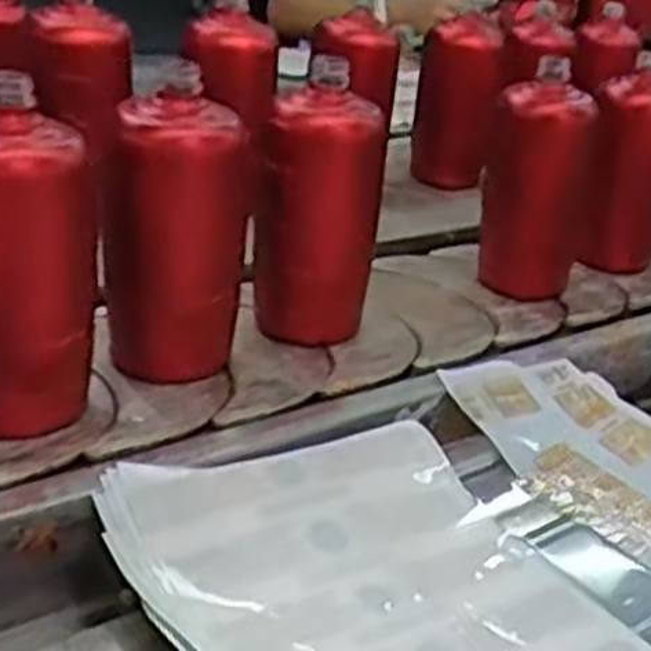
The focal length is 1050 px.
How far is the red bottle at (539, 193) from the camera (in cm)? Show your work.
Edges: (557, 56), (517, 300)
Physical size ≈ 21.3 cm
Size in the image = √((557 - 517)² + (300 - 56)²) = 247 px
Distance = focal length × physical size / size in the image = 1050 × 21.3 / 247 = 90.5 cm
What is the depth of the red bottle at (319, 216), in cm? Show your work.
Edges: (337, 55), (302, 346)
Physical size ≈ 20.5 cm
Size in the image = √((337 - 302)² + (346 - 55)²) = 293 px
Distance = focal length × physical size / size in the image = 1050 × 20.5 / 293 = 73.5 cm
